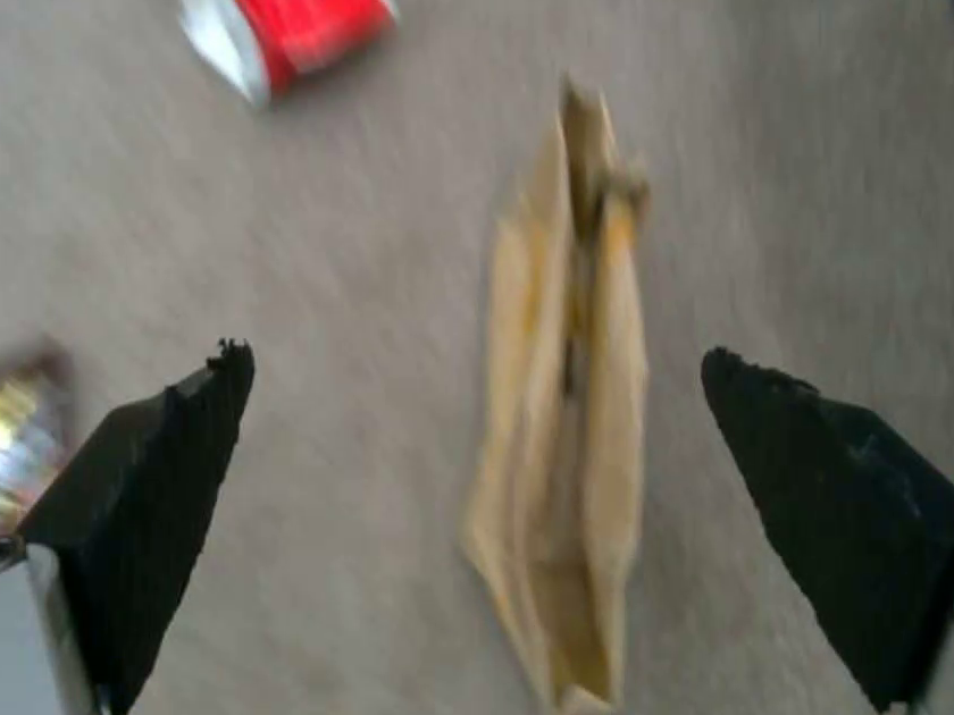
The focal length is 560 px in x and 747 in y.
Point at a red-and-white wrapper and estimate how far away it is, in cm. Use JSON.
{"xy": [266, 20], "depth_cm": 30.7}
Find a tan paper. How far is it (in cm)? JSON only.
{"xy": [550, 537], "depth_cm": 24.3}
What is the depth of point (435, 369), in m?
0.284
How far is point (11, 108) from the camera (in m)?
0.343
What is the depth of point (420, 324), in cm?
29.1
